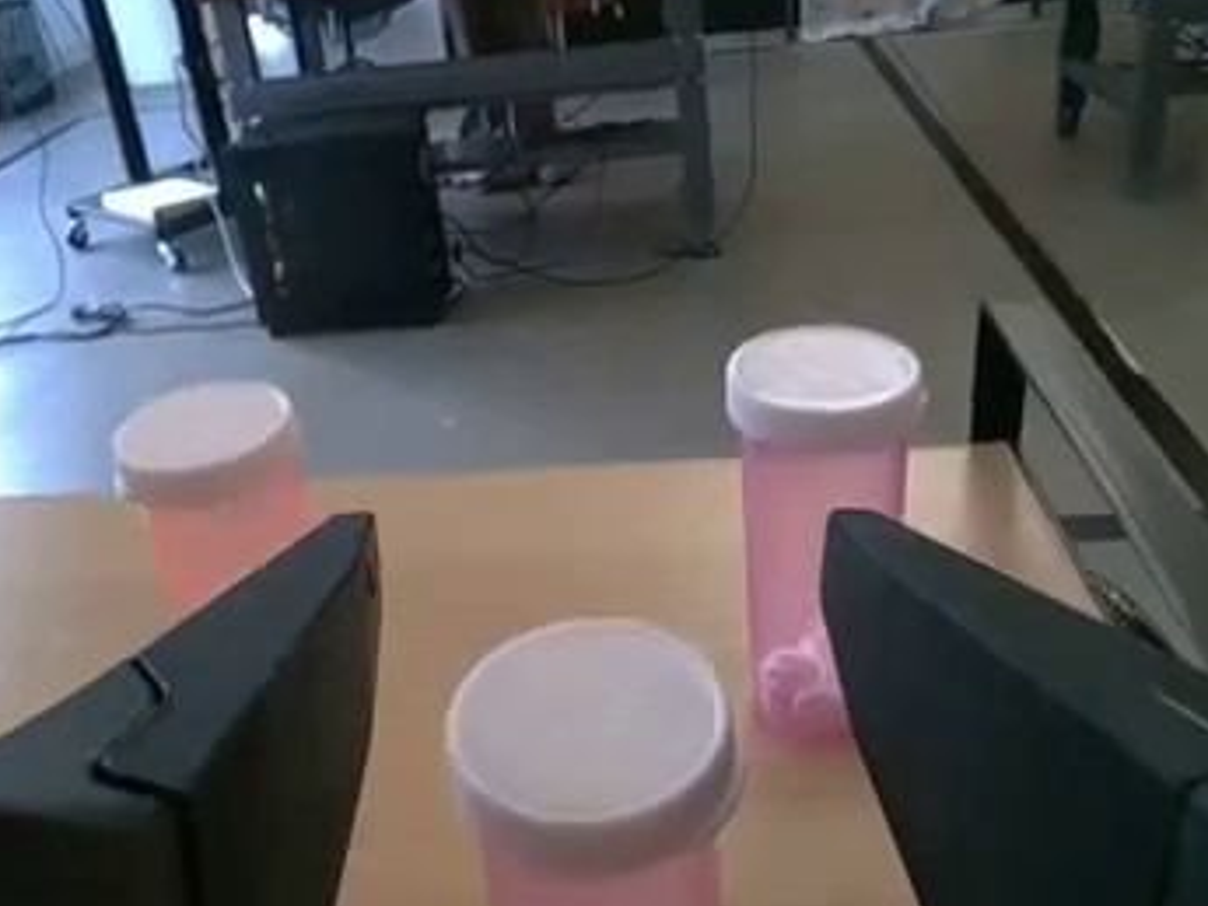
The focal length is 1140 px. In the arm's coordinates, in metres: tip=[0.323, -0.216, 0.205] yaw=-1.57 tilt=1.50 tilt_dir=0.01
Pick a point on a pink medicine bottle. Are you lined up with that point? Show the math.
Pink medicine bottle: pixel (204, 442)
Spot straight below the gripper: (633, 625)
Gap right in the picture ≈ -0.056 m
Gap up in the picture ≈ 0.051 m
Picture right, in the arm's axes = (cos(yaw), sin(yaw)) = (cos(-1.57), sin(-1.57)) = (0.001, -1.000)
Picture up, in the arm's axes = (-sin(yaw), cos(yaw)) = (1.000, 0.001)
Move = gap right · picture right + gap up · picture up = -0.056 · (0.001, -1.000) + 0.051 · (1.000, 0.001) = (0.051, 0.056) m
Goal = tip + move = (0.323, -0.216) + (0.051, 0.056) = (0.374, -0.160) m
Distance to move = √(0.051² + 0.056²) = 0.076 m
Lined up (within 0.02 m)? 0.076 ≥ 0.02, so no
